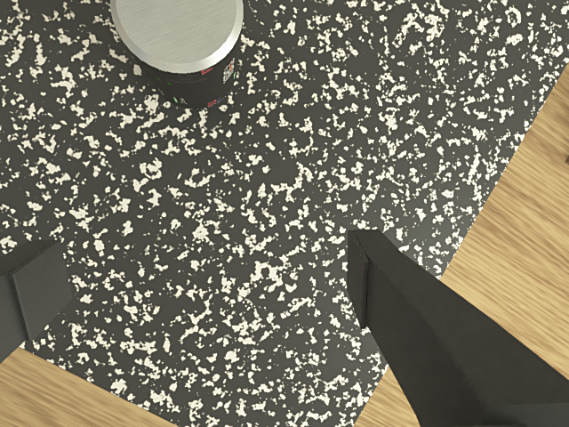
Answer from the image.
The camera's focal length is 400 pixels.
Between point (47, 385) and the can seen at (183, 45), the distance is 102 centimeters.
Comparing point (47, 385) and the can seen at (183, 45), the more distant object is point (47, 385).
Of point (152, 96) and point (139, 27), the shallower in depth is point (139, 27).
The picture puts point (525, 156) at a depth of 111 centimeters.
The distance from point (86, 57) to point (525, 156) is 114 centimeters.
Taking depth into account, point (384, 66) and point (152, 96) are 20 centimeters apart.
